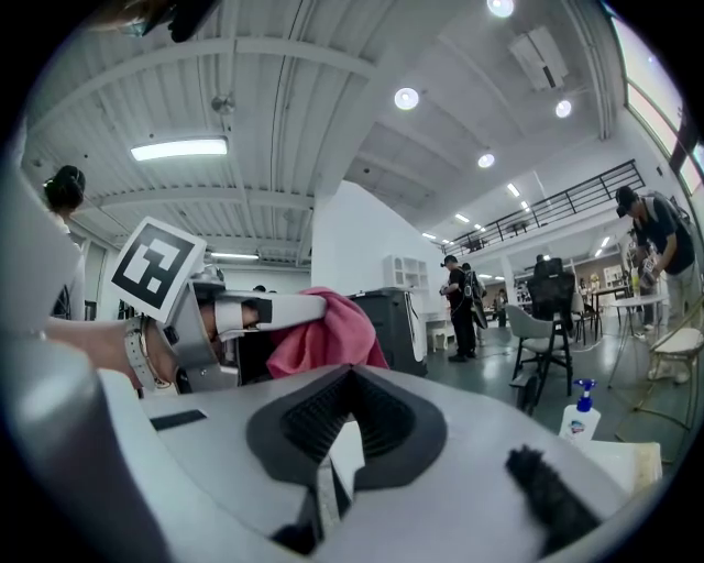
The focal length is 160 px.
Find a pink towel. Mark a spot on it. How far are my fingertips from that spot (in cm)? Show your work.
Where the fingertips would meet: pixel (345, 360), depth: about 10.7 cm
Pink towel: pixel (343, 337), depth: about 15.6 cm
Forward = object depth - fingertip depth = 15.6 - 10.7 = 4.9 cm
Right of the fingertips: about -0.5 cm
Down from the fingertips: about -0.1 cm
Distance = sqrt(forward^2 + right^2 + down^2) = sqrt(4.9^2 + (-0.5)^2 + (-0.1)^2) = 4.9 cm
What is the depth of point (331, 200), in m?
2.028
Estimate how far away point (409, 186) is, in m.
6.151
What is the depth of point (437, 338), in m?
2.955
